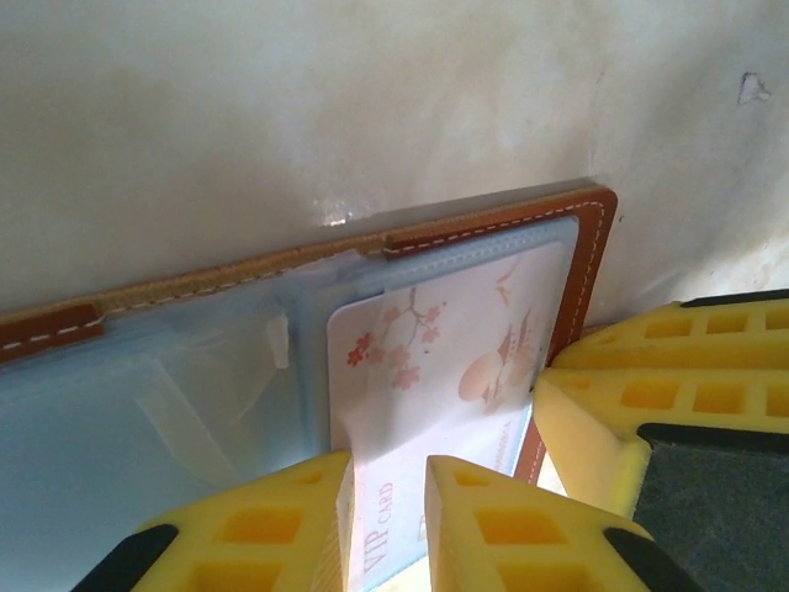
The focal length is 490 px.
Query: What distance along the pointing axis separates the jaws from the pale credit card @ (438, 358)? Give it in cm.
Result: About 1.2 centimetres
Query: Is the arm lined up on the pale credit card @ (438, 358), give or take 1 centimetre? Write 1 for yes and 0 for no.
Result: 0
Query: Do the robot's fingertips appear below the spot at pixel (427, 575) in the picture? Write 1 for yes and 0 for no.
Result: 0
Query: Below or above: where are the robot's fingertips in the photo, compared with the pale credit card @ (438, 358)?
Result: Below
